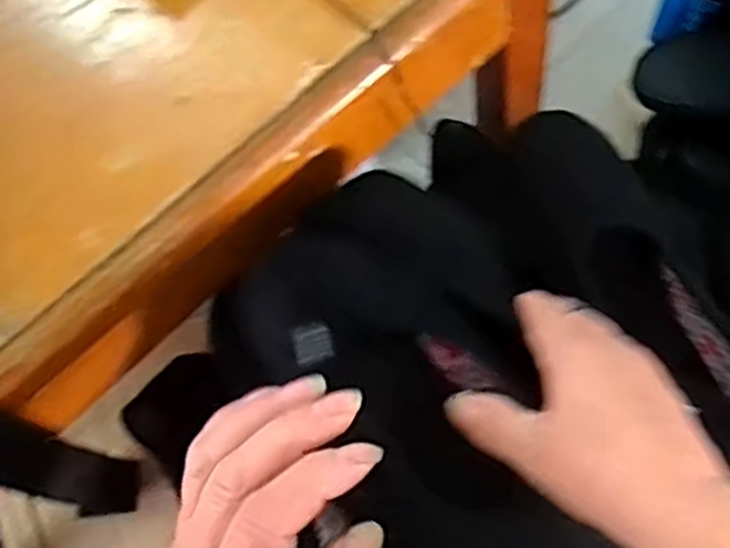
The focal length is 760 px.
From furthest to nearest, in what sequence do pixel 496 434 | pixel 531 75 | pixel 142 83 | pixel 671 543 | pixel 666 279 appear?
pixel 531 75, pixel 666 279, pixel 142 83, pixel 496 434, pixel 671 543

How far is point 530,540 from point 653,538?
0.473ft

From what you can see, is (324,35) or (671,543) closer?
(671,543)

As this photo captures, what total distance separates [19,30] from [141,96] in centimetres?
6.5

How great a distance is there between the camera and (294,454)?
285mm

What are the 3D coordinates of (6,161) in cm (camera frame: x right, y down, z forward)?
(-15.7, -5.1, 36.8)

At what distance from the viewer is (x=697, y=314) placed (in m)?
0.47

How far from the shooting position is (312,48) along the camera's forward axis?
367mm

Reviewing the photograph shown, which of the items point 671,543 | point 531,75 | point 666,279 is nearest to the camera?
point 671,543

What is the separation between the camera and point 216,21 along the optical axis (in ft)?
1.24

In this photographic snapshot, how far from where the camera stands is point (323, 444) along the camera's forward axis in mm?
289

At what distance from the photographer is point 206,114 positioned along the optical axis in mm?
365

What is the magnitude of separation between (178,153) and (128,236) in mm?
43

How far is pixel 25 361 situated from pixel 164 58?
0.15m

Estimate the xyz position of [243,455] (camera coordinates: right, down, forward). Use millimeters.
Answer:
(-43, 66, 291)

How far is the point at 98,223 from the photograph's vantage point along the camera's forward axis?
35.4cm

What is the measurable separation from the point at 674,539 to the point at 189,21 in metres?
0.32

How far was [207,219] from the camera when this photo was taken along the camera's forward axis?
36.4 cm

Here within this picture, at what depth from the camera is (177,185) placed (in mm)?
357

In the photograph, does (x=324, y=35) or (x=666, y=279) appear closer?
(x=324, y=35)

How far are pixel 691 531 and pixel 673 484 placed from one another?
0.02 m

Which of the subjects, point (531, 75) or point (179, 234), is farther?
point (531, 75)

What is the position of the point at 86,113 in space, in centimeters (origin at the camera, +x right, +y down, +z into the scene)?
(-12.4, -7.4, 36.9)
